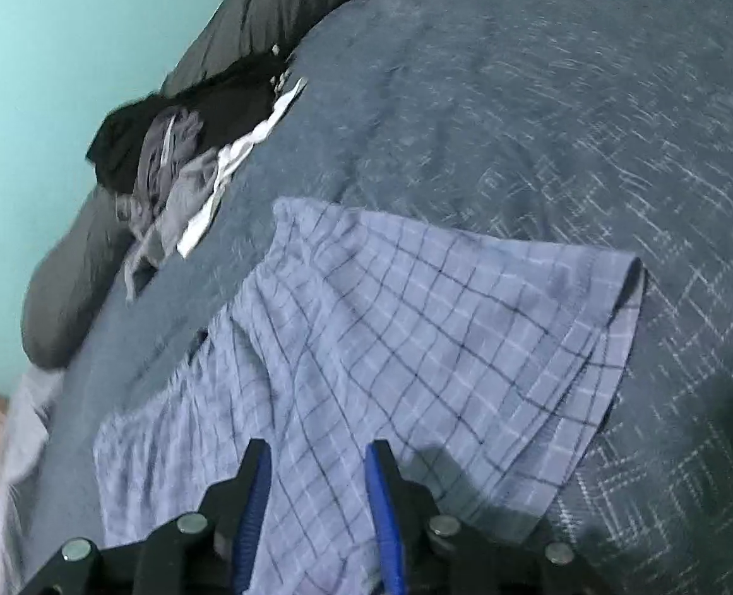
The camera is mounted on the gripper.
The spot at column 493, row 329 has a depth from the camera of 0.14 metres.
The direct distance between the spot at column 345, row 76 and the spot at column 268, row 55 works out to 0.40 metres.
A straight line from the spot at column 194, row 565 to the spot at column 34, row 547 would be 1.02 metres long.
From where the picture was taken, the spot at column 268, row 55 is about 0.66 metres away.
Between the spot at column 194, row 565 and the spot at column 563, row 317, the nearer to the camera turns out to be the spot at column 194, row 565.
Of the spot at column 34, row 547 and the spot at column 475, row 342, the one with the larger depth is the spot at column 34, row 547.
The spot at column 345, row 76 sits 0.39 metres from the camera.
